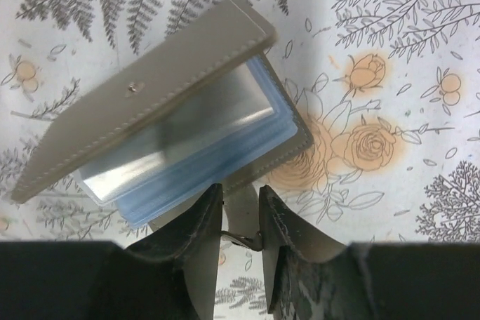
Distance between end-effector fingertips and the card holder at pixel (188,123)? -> 0.043 m
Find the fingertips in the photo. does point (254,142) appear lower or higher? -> higher
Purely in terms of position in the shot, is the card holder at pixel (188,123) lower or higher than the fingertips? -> higher
